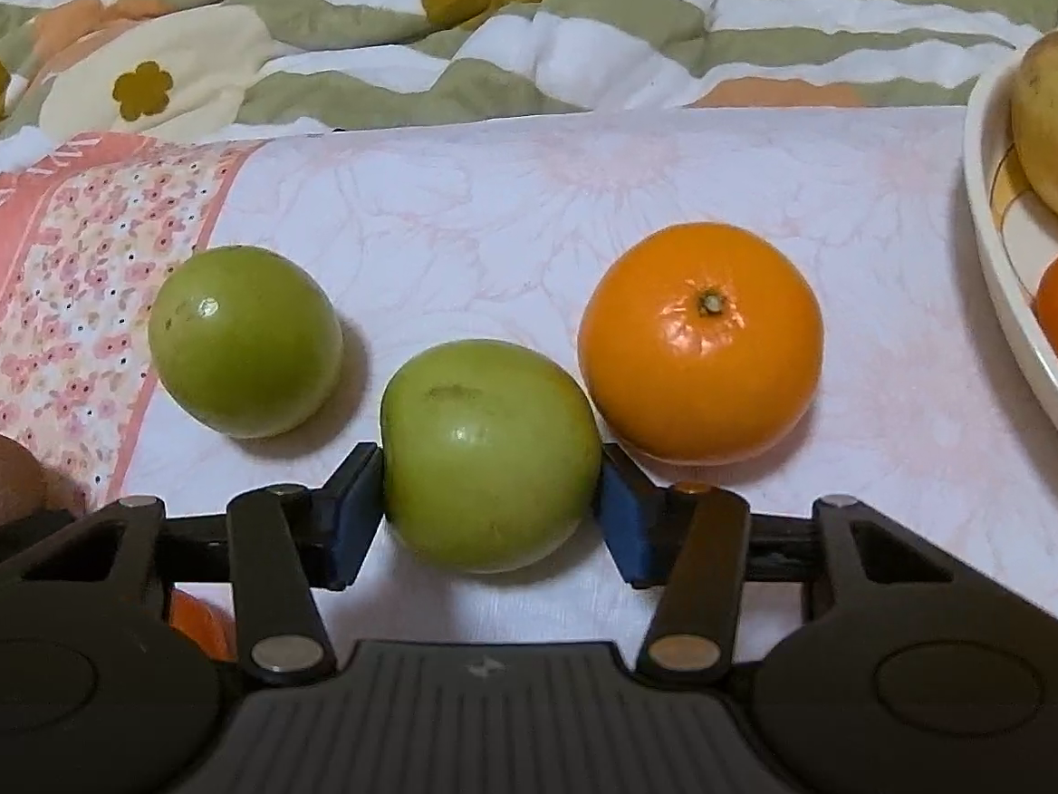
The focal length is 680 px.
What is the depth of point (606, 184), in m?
0.218
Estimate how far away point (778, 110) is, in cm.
24.1
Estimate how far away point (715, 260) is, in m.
0.142
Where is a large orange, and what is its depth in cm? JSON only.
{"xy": [701, 343], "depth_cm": 13.5}
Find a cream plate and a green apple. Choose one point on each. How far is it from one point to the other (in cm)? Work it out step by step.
Cream plate: at (1018, 294), depth: about 13.2 cm
Green apple: at (488, 466), depth: about 11.6 cm
Difference in the image plane: about 13.8 cm
Depth difference = 13.2 - 11.6 = 1.6 cm
Straight-line distance = sqrt(difference in the image plane^2 + depth difference^2) = sqrt(13.8^2 + 1.6^2) = 13.9 cm
